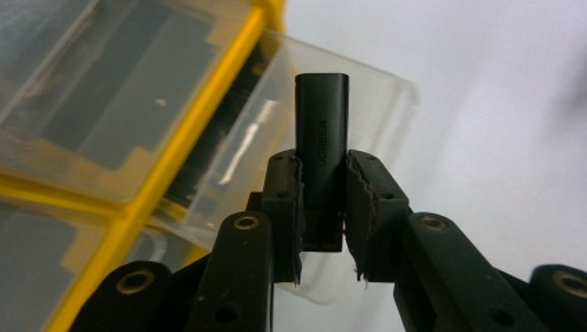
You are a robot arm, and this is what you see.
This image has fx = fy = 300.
[request] how about the small black plug-like adapter at 321,147, is it farther than 4 cm from the camera
Answer yes or no.
[reply] Yes
[request] Is the surface at 238,136 nearer than 8 cm to the camera or not? Answer yes or no.
[reply] No
[request] Out of the surface at 314,242 and the surface at 496,233, which is closer in? Reply in plain English.
[reply] Looks like the surface at 314,242.
[request] Would the surface at 51,266 be more than 20 cm from the camera in this shot? Answer yes or no.
[reply] No
[request] Is the surface at 367,317 farther from the camera than the surface at 94,162, or is it the other way around? Reply in plain English.
[reply] The surface at 367,317 is further away.
[request] how far away is the surface at 183,98 from the camera in this shot
Reply in plain English.
[reply] Somewhere near 13.8 cm.
